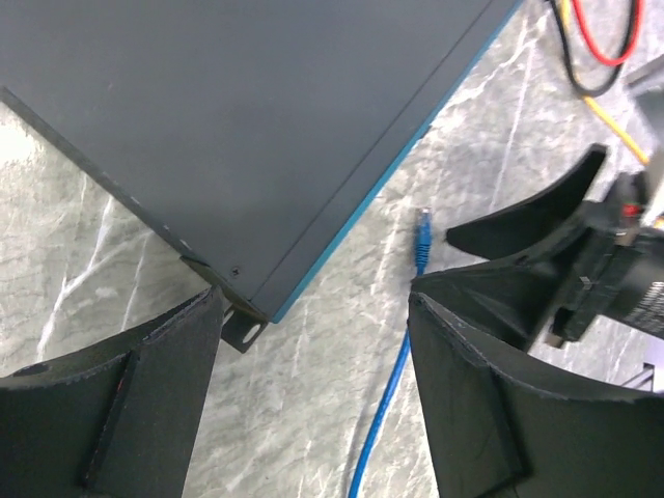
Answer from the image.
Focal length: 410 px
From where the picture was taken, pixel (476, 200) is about 349 millimetres away.
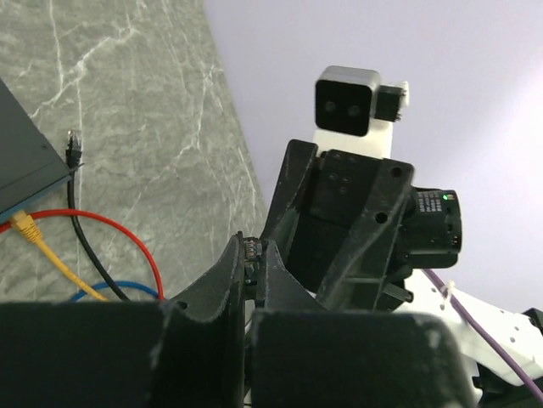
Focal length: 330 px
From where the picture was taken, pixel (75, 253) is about 343 millimetres away.
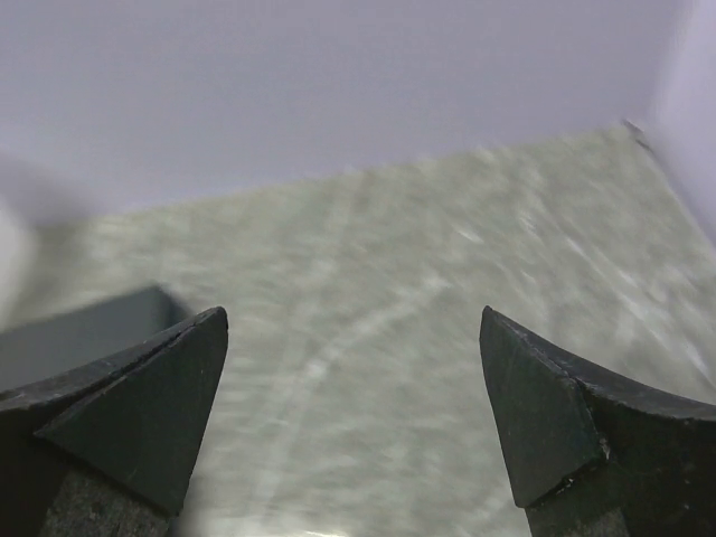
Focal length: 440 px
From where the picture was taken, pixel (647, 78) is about 482 millimetres away.
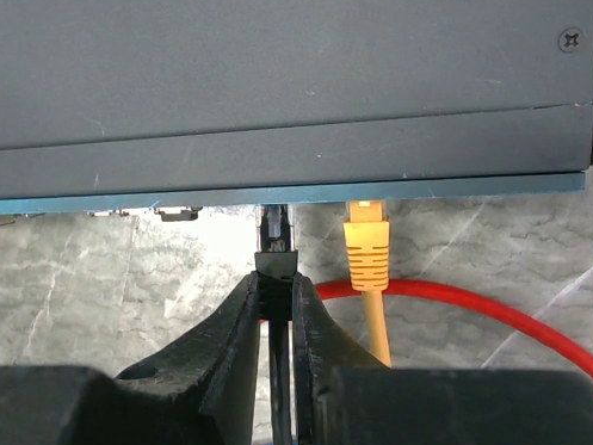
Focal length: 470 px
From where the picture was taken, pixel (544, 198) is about 155 millimetres away.
